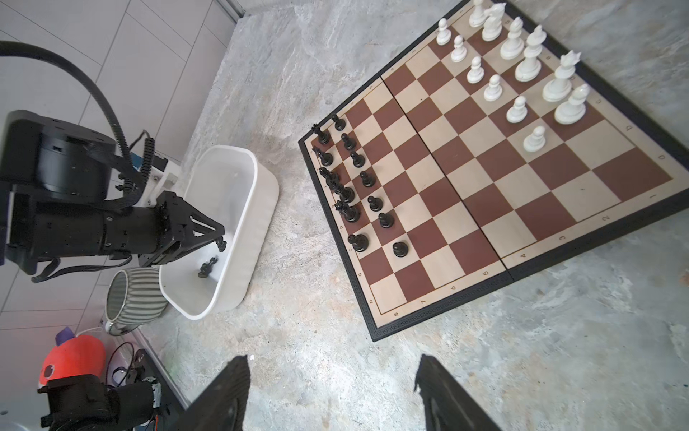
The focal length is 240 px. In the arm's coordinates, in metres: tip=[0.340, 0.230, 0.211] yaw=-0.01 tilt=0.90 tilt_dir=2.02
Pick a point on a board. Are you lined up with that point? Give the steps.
Board: at (484, 187)
Going straight down, the gripper lands at: (419, 335)
Gap right in the picture ≈ 0.083 m
Gap up in the picture ≈ 0.132 m
Picture right, in the arm's axes = (cos(yaw), sin(yaw)) = (cos(-0.01), sin(-0.01)) = (1.000, -0.010)
Picture up, in the arm's axes = (-sin(yaw), cos(yaw)) = (0.010, 1.000)
Move = gap right * picture right + gap up * picture up = 0.083 * (1.000, -0.010) + 0.132 * (0.010, 1.000) = (0.084, 0.131) m
New position = tip + move = (0.340, 0.230) + (0.084, 0.131) = (0.424, 0.361) m
Distance to move = sqrt(0.084^2 + 0.131^2) = 0.156 m
Lined up (within 0.02 m)? 0.156 >= 0.02, so no
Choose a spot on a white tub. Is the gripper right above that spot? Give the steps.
White tub: at (261, 208)
Going straight down, the gripper lands at: (419, 335)
Gap right in the picture ≈ -0.199 m
Gap up in the picture ≈ 0.161 m
Picture right, in the arm's axes = (cos(yaw), sin(yaw)) = (cos(-0.01), sin(-0.01)) = (1.000, -0.010)
Picture up, in the arm's axes = (-sin(yaw), cos(yaw)) = (0.010, 1.000)
Move = gap right * picture right + gap up * picture up = -0.199 * (1.000, -0.010) + 0.161 * (0.010, 1.000) = (-0.197, 0.163) m
New position = tip + move = (0.340, 0.230) + (-0.197, 0.163) = (0.143, 0.393) m
Distance to move = sqrt((-0.197)^2 + 0.163^2) = 0.256 m
Lined up (within 0.02 m)? 0.256 >= 0.02, so no
